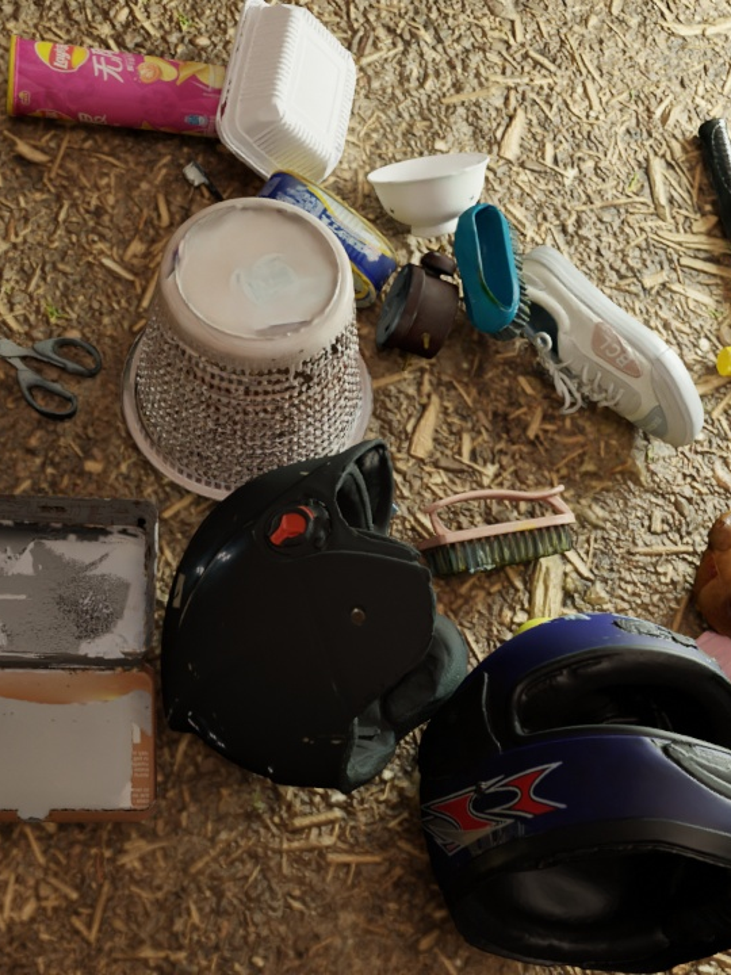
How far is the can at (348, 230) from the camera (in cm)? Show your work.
Edge pixels: (273, 173), (380, 292)
True size parallel to the image plane ≈ 15.0 cm
Apparent size = √((380 - 273)² + (292 - 173)²) = 160 px
Focal length ≈ 1240 px
Depth = focal length × true size / apparent size = 1240 × 15.0 / 160 = 116.2 cm
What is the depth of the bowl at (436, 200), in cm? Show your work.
Edge pixels: (367, 178), (490, 157)
True size parallel to the image plane ≈ 12.1 cm
Apparent size = √((490 - 367)² + (178 - 157)²) = 125 px
Depth = focal length × true size / apparent size = 1240 × 12.1 / 125 = 120.0 cm
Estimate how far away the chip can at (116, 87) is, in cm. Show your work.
Edge pixels: (9, 76), (218, 104)
True size parallel to the image plane ≈ 20.0 cm
Apparent size = √((218 - 9)² + (104 - 76)²) = 211 px
Depth = focal length × true size / apparent size = 1240 × 20.0 / 211 = 117.5 cm
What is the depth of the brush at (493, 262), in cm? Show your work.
Edge pixels: (476, 204), (503, 338)
True size parallel to the image plane ≈ 12.7 cm
Apparent size = √((503 - 476)² + (338 - 204)²) = 137 px
Depth = focal length × true size / apparent size = 1240 × 12.7 / 137 = 114.9 cm
